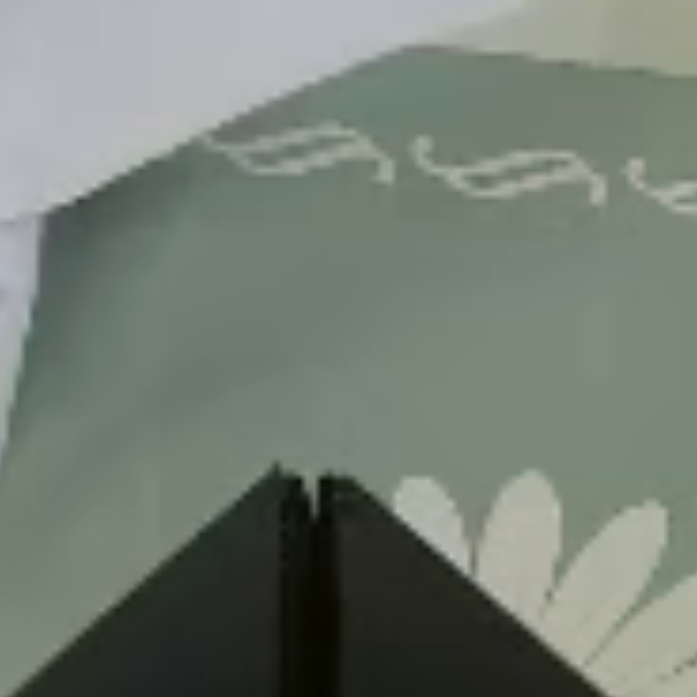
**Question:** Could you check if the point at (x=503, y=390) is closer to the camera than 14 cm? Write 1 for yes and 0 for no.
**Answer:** 0

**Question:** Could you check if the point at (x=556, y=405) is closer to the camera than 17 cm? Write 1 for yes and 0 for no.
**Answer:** 0

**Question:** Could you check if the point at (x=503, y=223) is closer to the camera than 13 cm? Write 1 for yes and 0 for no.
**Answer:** 0

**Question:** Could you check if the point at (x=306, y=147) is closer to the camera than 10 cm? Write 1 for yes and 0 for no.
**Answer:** 0

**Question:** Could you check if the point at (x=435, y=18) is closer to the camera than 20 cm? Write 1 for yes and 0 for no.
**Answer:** 0

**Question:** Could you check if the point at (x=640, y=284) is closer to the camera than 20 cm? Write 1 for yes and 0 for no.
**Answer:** 0

